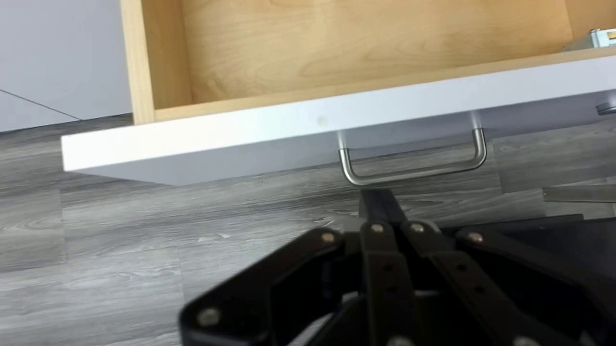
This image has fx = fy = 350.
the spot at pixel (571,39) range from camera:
29.4 cm
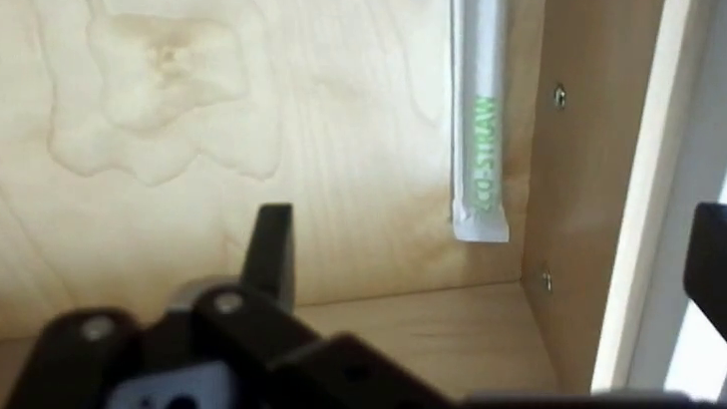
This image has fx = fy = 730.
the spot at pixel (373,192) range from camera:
29.2 cm
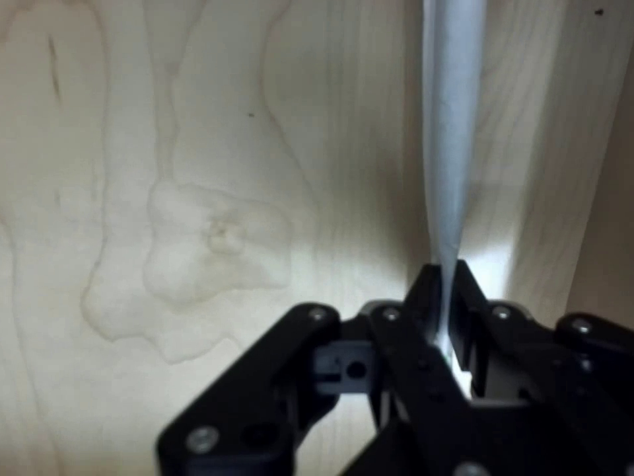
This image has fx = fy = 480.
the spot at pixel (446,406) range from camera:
8.4 cm
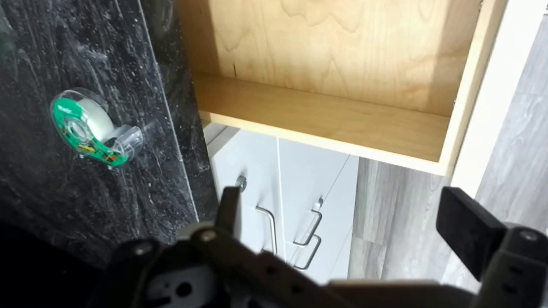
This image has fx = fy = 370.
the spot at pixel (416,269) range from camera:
141.1 cm
